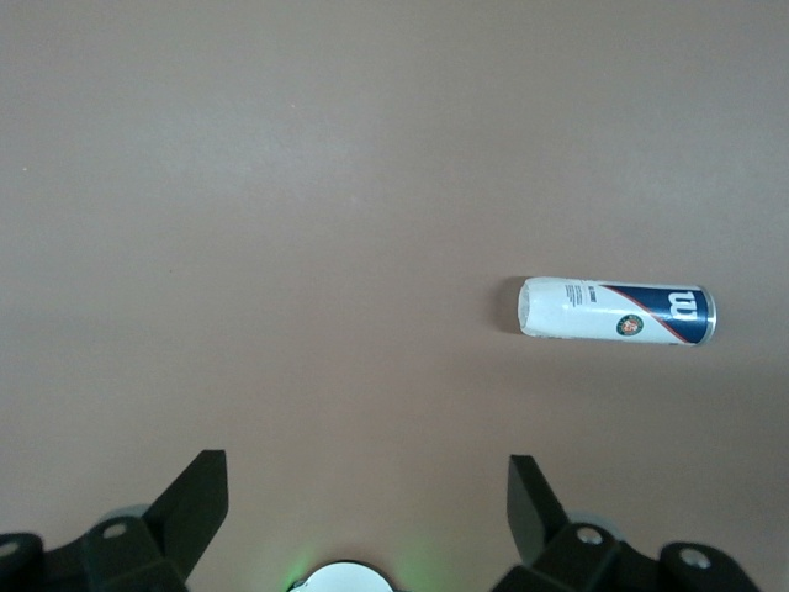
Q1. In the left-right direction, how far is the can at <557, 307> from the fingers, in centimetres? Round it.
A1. Right: 20 cm

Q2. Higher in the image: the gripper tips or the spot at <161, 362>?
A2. The spot at <161, 362>

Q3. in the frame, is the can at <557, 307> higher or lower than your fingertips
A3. Higher

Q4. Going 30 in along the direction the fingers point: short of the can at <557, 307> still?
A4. No

